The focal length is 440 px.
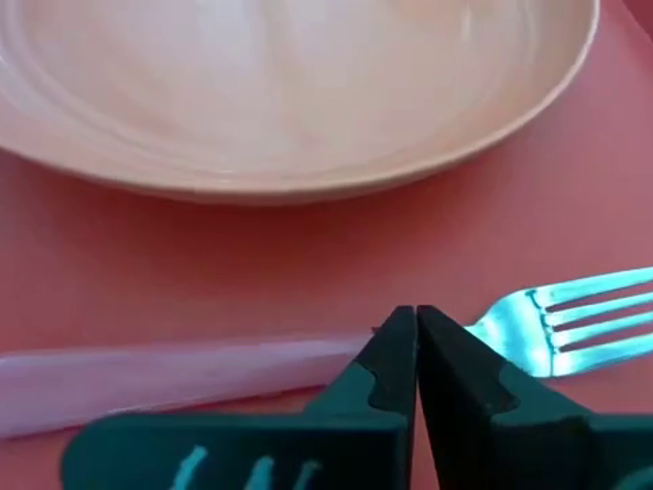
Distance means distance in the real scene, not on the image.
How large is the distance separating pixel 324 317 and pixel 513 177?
0.09 metres

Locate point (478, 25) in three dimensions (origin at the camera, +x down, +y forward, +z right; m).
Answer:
(-0.090, 0.174, 0.062)

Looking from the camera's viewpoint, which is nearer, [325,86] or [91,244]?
[91,244]

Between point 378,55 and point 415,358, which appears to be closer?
point 415,358

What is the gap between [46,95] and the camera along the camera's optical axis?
0.14 meters

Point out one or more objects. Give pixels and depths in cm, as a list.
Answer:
- pink-handled fork (138, 381): 11.2 cm
- tines (627, 313): 13.2 cm

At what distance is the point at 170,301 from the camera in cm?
12.6

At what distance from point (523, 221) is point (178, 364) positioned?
117mm

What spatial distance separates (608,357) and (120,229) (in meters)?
0.15

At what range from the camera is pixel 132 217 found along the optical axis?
0.14m

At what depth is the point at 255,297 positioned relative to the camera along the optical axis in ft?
0.42

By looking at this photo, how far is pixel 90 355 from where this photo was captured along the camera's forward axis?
4.55 inches

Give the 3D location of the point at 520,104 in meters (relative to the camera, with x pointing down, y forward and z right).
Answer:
(-0.048, 0.143, 0.066)

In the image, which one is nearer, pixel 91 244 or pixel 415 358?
pixel 415 358

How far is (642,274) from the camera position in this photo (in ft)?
0.45

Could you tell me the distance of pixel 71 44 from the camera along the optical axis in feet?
0.52

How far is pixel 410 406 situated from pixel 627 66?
21.0 cm

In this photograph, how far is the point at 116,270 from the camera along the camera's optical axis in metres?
0.13
